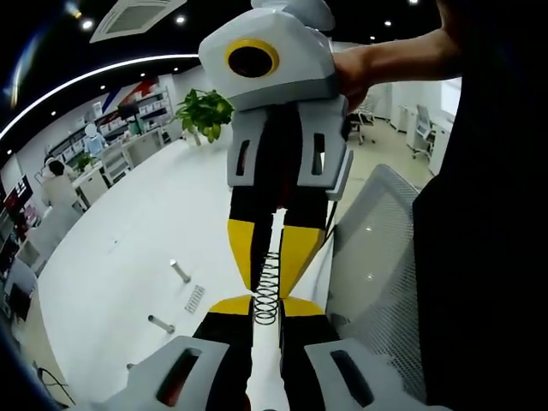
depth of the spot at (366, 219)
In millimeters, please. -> approximately 278 mm
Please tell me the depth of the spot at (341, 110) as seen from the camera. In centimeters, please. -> approximately 9.2 cm
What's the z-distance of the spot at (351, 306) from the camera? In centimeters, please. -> approximately 22.9 cm
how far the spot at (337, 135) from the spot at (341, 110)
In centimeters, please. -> approximately 1.8 cm
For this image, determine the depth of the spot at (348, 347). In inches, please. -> approximately 1.9 in
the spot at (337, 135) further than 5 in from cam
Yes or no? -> no
